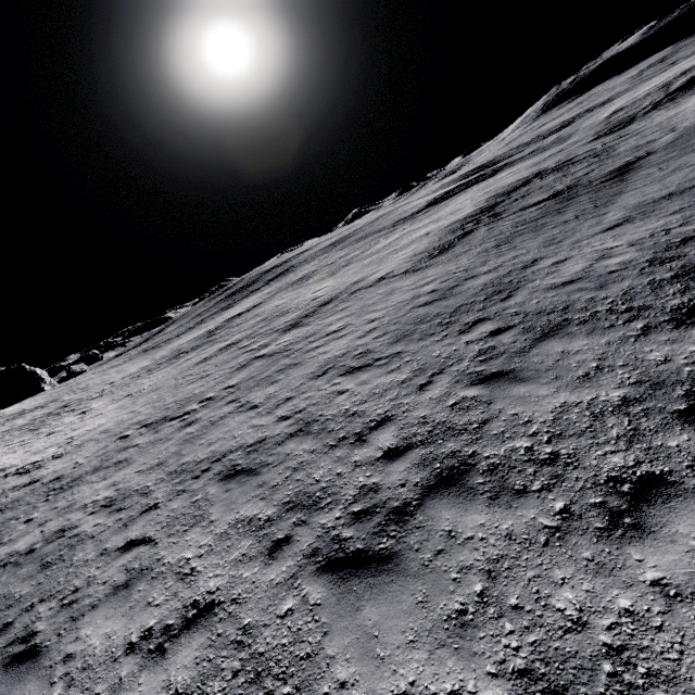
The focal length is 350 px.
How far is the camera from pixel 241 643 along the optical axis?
13.8ft

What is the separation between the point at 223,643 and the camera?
4.32 m

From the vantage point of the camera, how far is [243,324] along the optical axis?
102 feet

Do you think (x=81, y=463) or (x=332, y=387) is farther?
(x=81, y=463)

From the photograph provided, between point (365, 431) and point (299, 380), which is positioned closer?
point (365, 431)

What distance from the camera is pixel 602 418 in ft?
15.6

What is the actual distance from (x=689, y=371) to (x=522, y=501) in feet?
10.1

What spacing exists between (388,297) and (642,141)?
16450 mm

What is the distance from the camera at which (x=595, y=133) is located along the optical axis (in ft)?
101

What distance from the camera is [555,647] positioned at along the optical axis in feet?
9.73

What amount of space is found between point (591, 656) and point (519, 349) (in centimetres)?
521

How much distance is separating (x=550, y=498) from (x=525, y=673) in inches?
69.9

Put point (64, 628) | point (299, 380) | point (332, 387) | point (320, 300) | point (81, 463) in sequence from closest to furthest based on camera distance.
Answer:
point (64, 628)
point (332, 387)
point (299, 380)
point (81, 463)
point (320, 300)

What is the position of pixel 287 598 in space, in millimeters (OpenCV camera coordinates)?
(-778, 3244, 4484)

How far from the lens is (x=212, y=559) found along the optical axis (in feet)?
18.8

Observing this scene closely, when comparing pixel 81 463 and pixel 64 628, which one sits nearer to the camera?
pixel 64 628

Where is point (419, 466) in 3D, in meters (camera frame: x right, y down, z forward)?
(1.14, 1.87, 5.48)

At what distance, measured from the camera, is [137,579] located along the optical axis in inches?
239

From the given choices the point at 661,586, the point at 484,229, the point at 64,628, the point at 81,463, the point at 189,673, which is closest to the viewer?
the point at 661,586

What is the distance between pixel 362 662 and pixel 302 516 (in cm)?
239

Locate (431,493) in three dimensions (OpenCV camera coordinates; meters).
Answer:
(1.19, 2.07, 4.93)

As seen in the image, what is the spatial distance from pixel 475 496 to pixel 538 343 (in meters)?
3.85

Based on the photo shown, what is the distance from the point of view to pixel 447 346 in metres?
8.63
